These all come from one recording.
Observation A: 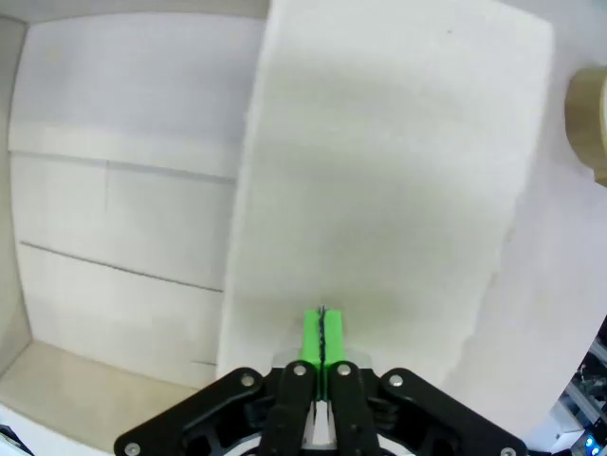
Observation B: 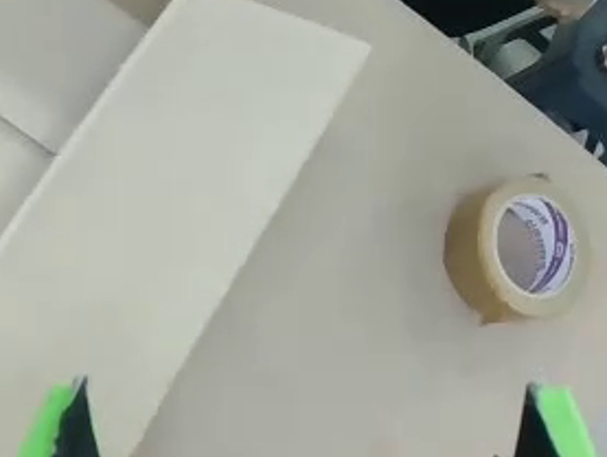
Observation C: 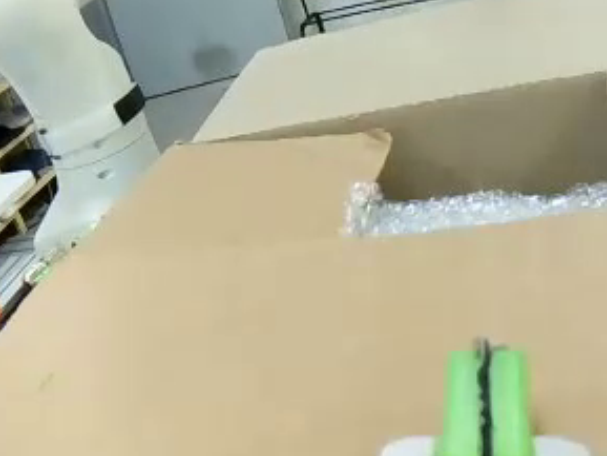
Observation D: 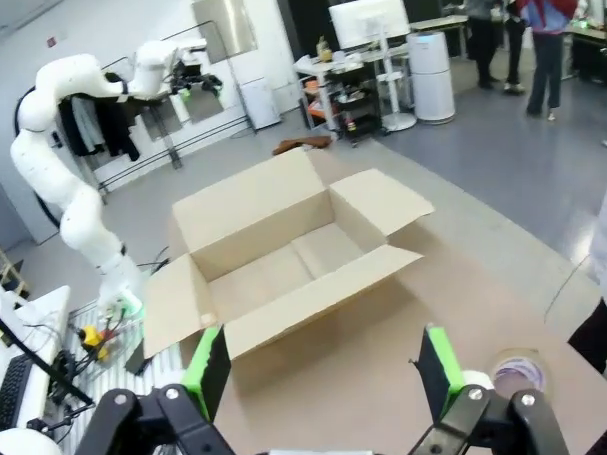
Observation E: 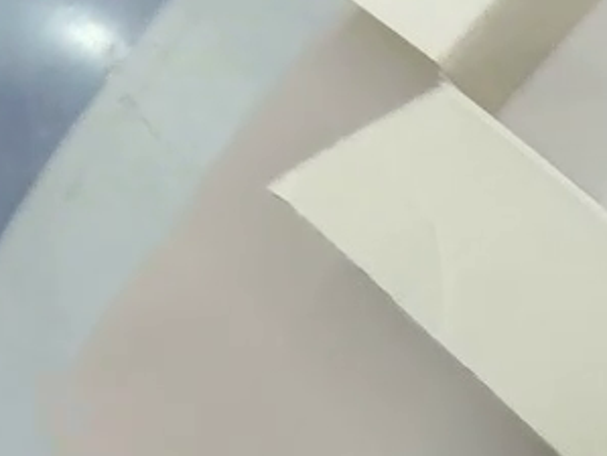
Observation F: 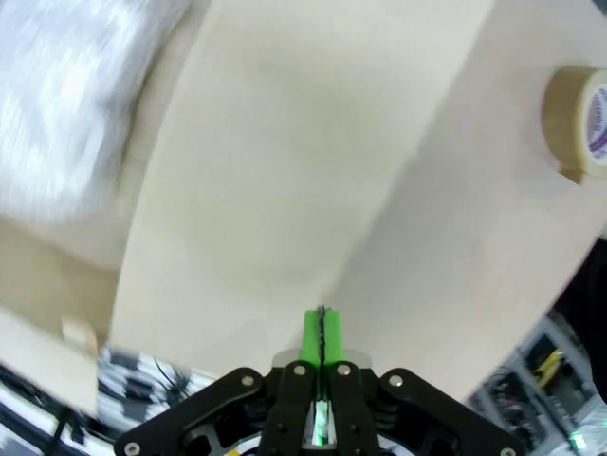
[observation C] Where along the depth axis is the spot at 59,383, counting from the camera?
9.1 inches.
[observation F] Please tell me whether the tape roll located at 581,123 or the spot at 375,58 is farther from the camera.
The tape roll located at 581,123.
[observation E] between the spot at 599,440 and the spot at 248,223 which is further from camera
The spot at 248,223.
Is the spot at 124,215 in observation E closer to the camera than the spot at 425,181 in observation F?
Nope.
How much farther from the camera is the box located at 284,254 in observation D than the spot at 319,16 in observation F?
27.3 inches.
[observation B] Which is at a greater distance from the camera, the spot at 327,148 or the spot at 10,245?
The spot at 327,148.
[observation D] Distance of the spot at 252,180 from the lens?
32.1 inches.
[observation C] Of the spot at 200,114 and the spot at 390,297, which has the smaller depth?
The spot at 390,297.
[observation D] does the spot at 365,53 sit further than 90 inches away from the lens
Yep.
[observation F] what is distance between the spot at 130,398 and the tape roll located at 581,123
32.2 inches.
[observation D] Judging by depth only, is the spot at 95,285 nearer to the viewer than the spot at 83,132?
Yep.
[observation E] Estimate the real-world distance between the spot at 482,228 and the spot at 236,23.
59.2 inches.
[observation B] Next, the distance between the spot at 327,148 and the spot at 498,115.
6.6 inches.
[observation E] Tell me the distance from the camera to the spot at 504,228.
13.5 inches.
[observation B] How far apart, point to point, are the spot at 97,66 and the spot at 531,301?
14.5 inches.
